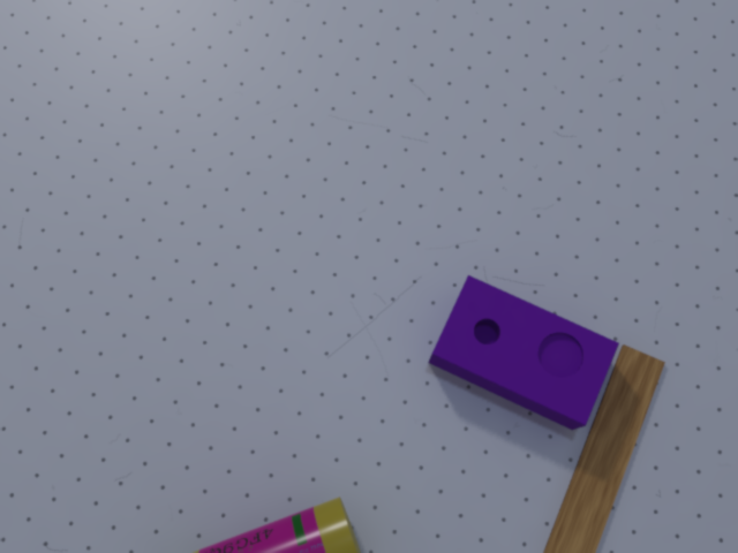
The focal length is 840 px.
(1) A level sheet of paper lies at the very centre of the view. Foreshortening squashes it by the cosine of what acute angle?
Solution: about 15°
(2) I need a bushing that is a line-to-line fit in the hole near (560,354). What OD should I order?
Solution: about 1 inch
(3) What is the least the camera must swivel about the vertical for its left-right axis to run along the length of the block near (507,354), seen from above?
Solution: about 25°
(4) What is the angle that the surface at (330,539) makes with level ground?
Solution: about 13°
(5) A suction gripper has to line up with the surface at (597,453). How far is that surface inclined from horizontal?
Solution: about 0°
